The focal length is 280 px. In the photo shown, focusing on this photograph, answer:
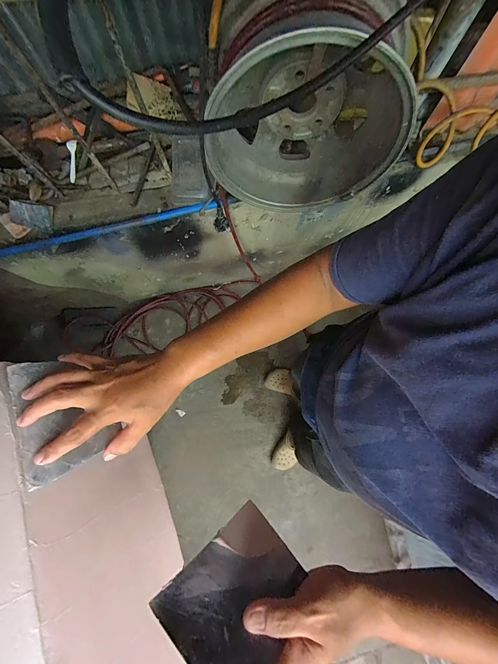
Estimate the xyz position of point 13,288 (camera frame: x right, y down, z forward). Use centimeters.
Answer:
(-107.9, -19.7, 126.9)

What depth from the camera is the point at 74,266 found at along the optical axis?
3.362 ft

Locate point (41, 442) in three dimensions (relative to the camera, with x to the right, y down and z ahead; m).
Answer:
(-0.231, 0.124, 0.309)

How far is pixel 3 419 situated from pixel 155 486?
0.21 metres

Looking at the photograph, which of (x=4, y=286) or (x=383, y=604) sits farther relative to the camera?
(x=4, y=286)

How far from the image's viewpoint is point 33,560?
0.27 m

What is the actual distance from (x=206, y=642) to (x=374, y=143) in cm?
81.1

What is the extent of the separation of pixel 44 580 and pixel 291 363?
127.2 centimetres

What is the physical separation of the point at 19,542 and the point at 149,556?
0.16 m

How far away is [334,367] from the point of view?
41.9cm

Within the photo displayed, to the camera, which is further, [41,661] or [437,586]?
[437,586]

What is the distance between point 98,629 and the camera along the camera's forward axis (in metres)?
0.29

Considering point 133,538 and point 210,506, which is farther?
point 210,506

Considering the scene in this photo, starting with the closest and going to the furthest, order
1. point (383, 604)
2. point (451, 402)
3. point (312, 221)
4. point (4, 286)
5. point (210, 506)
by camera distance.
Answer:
1. point (451, 402)
2. point (383, 604)
3. point (312, 221)
4. point (4, 286)
5. point (210, 506)

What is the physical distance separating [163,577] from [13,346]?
158.3 centimetres

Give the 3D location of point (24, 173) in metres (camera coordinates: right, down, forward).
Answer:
(-0.599, -0.425, 0.741)

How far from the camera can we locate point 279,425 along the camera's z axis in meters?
1.44

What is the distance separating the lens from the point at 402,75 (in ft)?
1.35

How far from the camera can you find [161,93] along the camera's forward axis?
702 millimetres

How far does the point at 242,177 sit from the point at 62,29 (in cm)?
51.4

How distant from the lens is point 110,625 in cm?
29.8

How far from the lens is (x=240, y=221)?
3.050 ft

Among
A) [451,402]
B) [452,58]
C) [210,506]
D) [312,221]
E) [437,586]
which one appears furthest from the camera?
[210,506]
